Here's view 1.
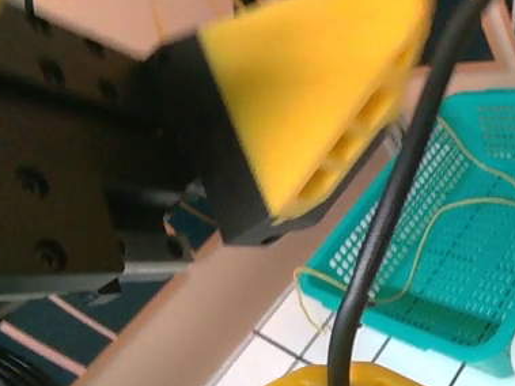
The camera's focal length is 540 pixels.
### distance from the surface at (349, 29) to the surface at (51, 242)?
0.077 m

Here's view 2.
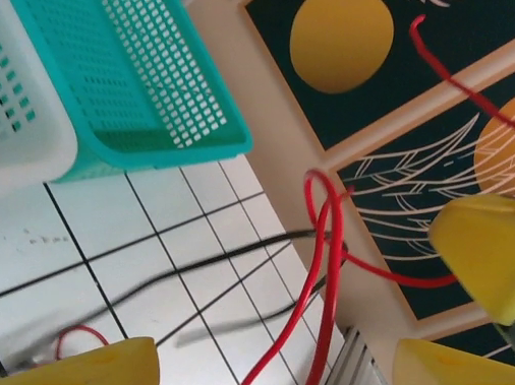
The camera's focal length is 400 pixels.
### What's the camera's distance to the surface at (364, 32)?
0.676 m

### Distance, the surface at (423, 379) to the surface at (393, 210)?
0.655 m

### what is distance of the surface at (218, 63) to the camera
0.795 m

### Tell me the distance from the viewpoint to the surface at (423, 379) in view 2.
0.076 m

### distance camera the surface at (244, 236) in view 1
0.134 m

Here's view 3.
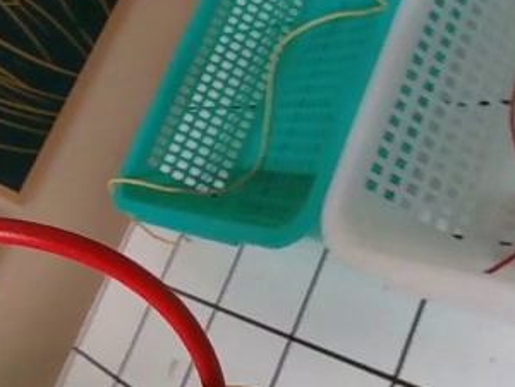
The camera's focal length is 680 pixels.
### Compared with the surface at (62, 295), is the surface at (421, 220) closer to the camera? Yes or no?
yes

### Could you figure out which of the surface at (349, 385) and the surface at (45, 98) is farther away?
the surface at (45, 98)

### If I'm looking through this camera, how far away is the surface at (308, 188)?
0.575 m

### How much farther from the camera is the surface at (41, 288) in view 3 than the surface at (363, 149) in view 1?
0.646 m

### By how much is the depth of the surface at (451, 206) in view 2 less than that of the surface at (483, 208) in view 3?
0.299 m

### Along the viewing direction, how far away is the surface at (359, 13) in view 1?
0.121 m

